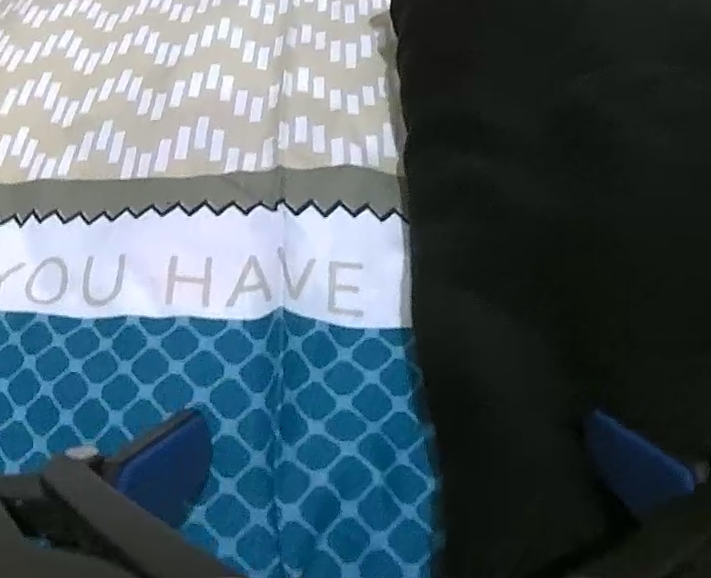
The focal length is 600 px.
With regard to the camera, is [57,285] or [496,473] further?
[57,285]

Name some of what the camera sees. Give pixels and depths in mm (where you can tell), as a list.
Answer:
- bedspread [67, 108]: 230 mm
- black pants [672, 204]: 159 mm
- white band [67, 253]

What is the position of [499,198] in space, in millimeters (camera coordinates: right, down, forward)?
(44, -28, 180)

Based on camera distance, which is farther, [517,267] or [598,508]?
[517,267]

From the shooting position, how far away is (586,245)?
16.5 cm

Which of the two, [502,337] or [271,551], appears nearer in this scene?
[271,551]

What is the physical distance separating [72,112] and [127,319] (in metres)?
0.11

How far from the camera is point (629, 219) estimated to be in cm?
16.2

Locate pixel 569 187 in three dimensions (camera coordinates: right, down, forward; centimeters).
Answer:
(6.5, -3.1, 17.3)

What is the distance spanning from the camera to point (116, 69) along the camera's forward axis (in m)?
0.24

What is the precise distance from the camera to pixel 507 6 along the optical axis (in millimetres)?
203

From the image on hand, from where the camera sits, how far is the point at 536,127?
18.4 centimetres

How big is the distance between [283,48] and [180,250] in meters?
0.12

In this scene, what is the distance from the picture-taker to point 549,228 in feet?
0.56

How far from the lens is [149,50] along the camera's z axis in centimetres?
25.1

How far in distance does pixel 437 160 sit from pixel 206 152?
8.7 centimetres

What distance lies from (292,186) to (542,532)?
0.14m

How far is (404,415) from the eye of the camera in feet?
0.54
